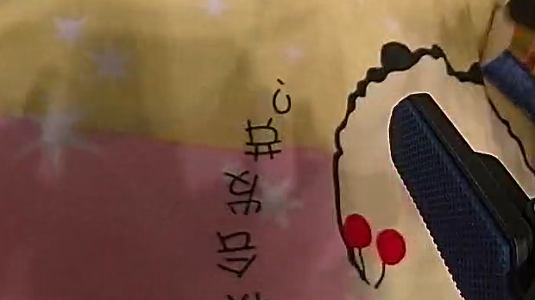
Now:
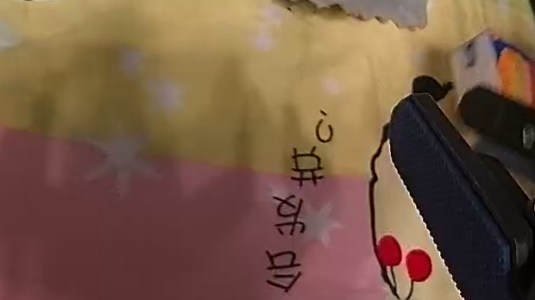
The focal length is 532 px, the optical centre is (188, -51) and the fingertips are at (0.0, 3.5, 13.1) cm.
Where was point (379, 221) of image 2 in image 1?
[344, 199]
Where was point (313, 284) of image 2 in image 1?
[269, 268]
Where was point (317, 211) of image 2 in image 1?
[273, 188]
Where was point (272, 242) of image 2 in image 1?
[223, 222]
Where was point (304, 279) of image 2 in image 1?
[259, 263]
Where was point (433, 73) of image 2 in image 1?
[404, 39]
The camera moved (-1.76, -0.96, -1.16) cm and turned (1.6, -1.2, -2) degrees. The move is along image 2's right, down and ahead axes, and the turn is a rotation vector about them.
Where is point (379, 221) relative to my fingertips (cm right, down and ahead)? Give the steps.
In image 1: (344, 199)
Lens distortion: too large to triangulate
Estimated depth ≈ 17.9 cm
Right of the camera ≈ 7.5 cm
Down from the camera ≈ 10.6 cm
Offset = (right, down, depth) − fingertips = (7.5, 10.6, 17.9) − (0.0, 3.5, 13.1) = (7.5, 7.1, 4.8) cm
Would the fingertips close on that exact spot? no
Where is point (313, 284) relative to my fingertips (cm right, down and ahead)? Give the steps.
In image 1: (269, 268)
Lens distortion: too large to triangulate
Estimated depth ≈ 15.5 cm
Right of the camera ≈ 4.4 cm
Down from the camera ≈ 11.7 cm
Offset = (right, down, depth) − fingertips = (4.4, 11.7, 15.5) − (0.0, 3.5, 13.1) = (4.4, 8.2, 2.4) cm
Would the fingertips close on that exact spot? no
